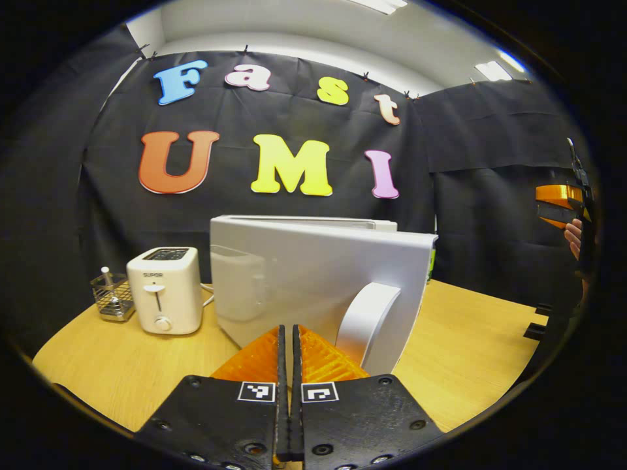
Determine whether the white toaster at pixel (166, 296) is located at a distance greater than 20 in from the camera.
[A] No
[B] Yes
A
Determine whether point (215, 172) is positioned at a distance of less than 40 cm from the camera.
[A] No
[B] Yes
A
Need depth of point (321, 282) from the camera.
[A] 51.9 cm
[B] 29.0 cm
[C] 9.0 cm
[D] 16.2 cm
D
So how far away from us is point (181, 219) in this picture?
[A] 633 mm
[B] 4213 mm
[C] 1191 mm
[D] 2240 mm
A
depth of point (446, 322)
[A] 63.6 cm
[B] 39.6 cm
B
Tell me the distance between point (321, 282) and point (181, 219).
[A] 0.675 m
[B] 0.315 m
A
